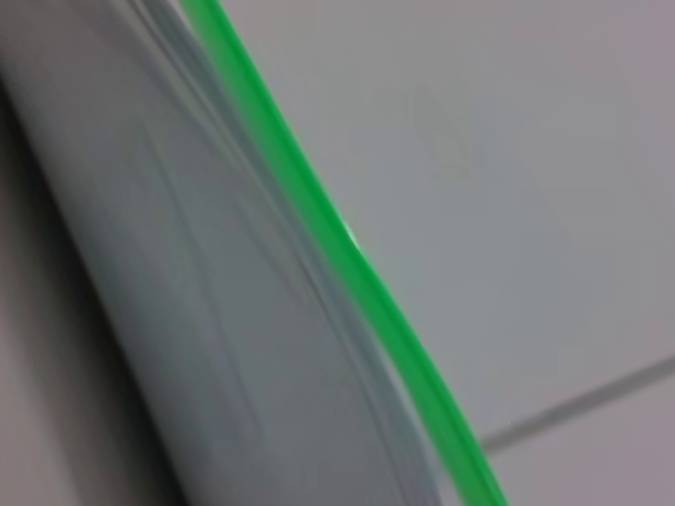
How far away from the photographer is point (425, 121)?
52.8 centimetres

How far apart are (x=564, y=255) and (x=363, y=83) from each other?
15.5cm

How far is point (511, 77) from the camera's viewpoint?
1.726 feet

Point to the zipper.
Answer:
(326,219)

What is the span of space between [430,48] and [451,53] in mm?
13

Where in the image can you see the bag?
(177,318)

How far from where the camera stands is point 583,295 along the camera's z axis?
486 mm

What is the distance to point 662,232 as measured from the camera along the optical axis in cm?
48.9

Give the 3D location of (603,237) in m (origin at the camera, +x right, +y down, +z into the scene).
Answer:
(0.143, -0.009, 0.493)

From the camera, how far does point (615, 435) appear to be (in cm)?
46.5

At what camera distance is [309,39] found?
1.822 ft

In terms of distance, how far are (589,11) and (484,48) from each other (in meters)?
0.064

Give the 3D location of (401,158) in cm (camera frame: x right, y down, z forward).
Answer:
(3.7, -5.4, 52.3)

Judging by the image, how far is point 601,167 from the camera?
19.81 inches

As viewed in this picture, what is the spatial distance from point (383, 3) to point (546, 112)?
12.1cm

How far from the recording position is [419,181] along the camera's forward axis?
0.518 metres
